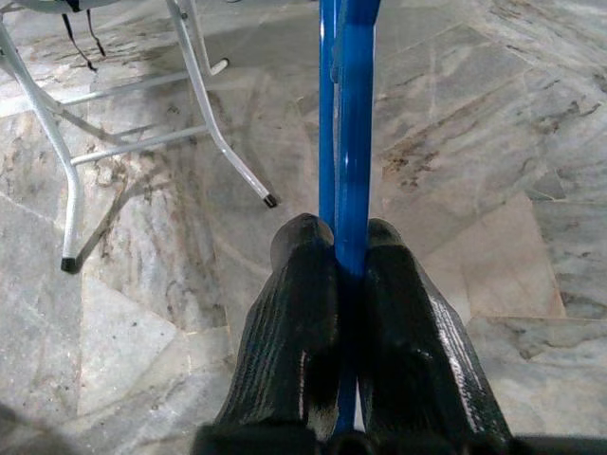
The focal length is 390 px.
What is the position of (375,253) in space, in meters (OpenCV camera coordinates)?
(0.013, 0.005, 0.072)

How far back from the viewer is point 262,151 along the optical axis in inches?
41.02

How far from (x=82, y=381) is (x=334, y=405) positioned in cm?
87.4

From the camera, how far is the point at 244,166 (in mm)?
935

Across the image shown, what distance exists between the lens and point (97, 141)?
1.071 metres

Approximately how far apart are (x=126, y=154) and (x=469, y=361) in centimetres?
112.4

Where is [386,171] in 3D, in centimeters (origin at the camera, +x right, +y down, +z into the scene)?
(21.9, -13.8, 101.3)

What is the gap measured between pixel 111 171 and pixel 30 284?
1.085ft

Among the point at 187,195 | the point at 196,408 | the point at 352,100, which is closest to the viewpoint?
the point at 352,100

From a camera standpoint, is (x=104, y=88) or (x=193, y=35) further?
(x=104, y=88)

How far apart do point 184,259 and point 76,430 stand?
14.85 inches

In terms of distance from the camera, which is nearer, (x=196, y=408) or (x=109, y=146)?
(x=196, y=408)

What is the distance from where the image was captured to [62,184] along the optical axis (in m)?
1.000

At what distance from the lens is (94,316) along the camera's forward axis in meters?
0.828

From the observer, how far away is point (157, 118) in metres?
1.111

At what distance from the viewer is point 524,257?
0.890 meters

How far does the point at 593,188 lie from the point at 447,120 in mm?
402

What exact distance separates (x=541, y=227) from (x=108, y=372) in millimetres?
1012

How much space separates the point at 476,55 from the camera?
1.247 meters

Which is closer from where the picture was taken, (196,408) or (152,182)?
(196,408)

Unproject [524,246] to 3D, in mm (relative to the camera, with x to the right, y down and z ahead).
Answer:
(519, 54, 902)

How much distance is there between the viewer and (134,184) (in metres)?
0.995

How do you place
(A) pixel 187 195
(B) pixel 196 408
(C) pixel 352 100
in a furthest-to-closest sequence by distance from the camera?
(A) pixel 187 195
(B) pixel 196 408
(C) pixel 352 100
